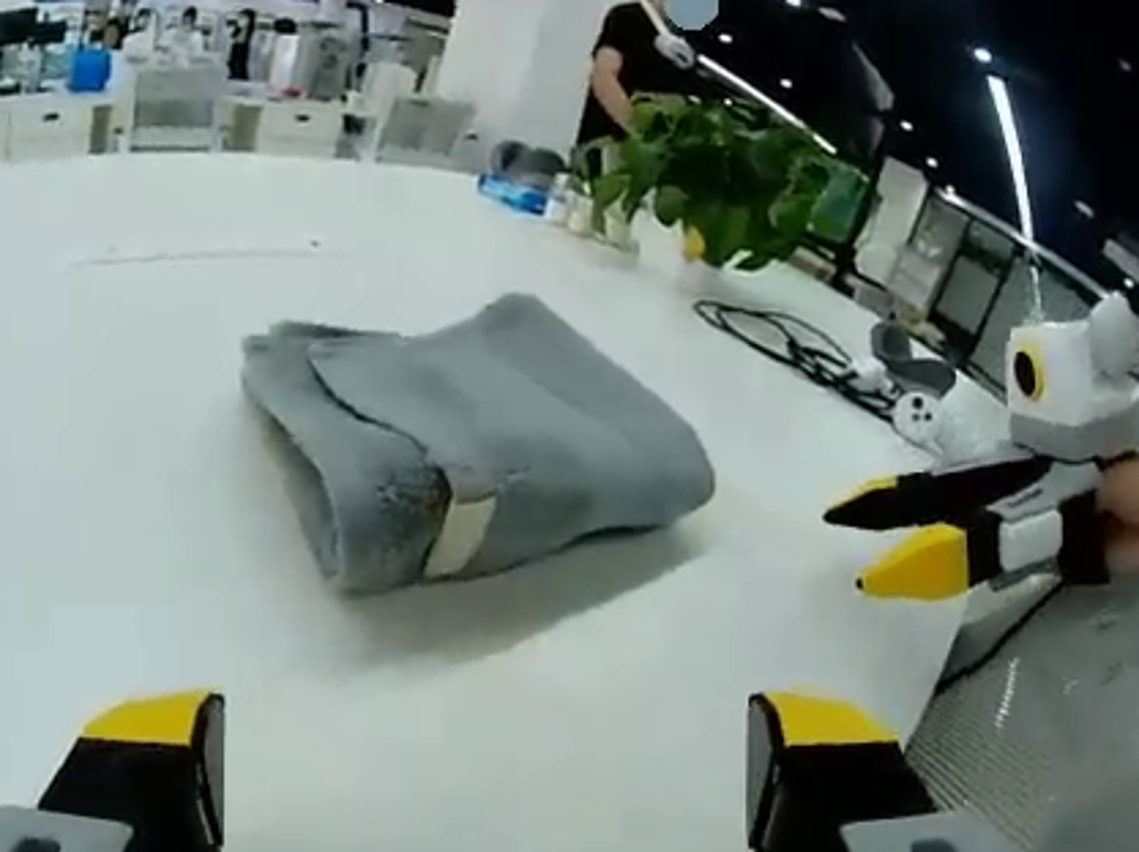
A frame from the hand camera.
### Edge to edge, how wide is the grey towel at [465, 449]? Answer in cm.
18.9

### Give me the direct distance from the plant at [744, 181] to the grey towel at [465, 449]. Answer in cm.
65.1

